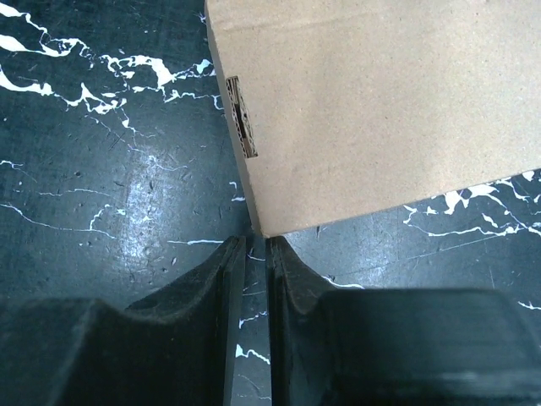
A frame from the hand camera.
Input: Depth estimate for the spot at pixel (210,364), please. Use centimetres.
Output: Depth: 8.5 cm.
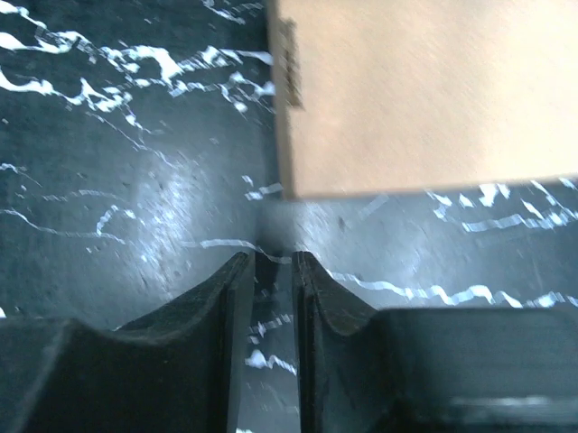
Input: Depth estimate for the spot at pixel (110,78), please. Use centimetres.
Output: Depth: 16.5 cm.
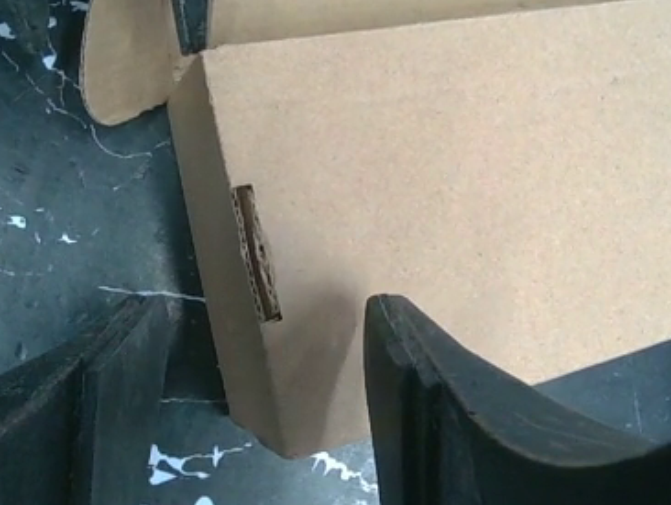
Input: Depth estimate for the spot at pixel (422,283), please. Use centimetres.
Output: Depth: 16.9 cm.
